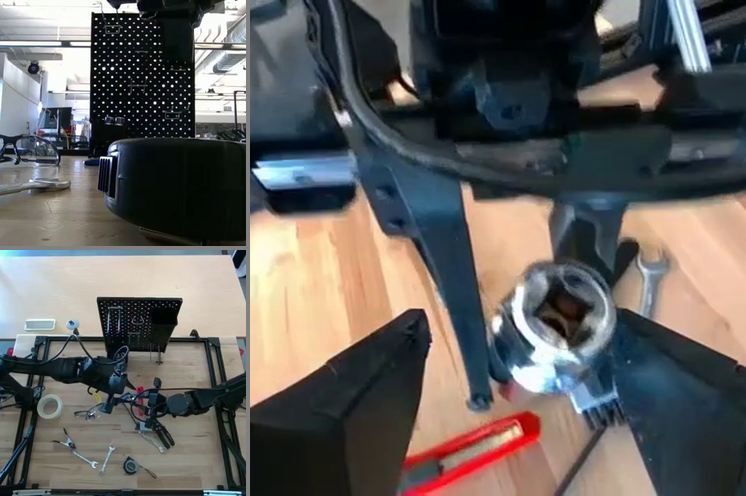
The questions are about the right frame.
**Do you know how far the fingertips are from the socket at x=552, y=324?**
1.4 centimeters.

